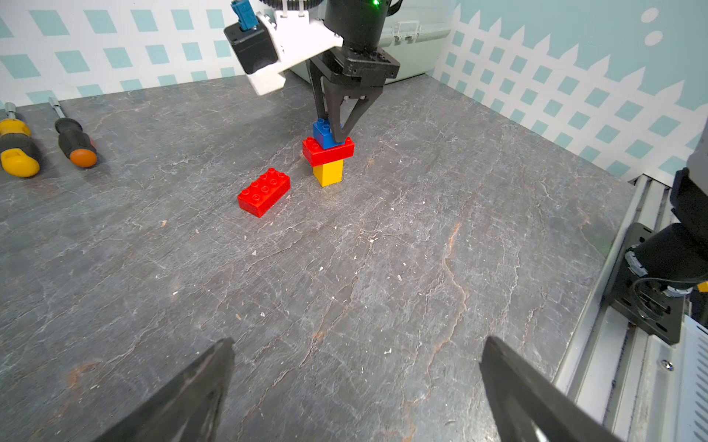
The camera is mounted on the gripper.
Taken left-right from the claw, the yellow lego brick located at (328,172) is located 38 millimeters to the left.
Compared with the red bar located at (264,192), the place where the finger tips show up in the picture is lower.
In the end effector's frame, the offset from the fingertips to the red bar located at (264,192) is 113 millimeters to the left, 27 millimeters down and 223 millimeters forward.
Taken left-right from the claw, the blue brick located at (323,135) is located 40 millimeters to the left.
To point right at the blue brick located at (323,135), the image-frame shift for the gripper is up.
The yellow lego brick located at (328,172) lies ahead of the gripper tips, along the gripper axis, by 269 millimeters.
